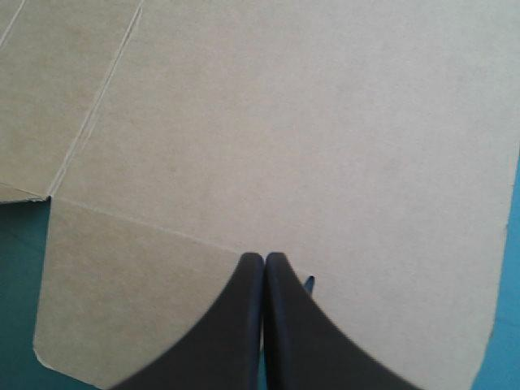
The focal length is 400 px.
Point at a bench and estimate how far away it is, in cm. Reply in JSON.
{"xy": [16, 309], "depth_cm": 24.5}
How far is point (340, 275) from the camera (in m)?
0.24
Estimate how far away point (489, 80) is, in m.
0.27
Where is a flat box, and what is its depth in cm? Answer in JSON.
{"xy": [284, 122], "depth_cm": 26.8}
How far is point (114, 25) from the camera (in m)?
0.30
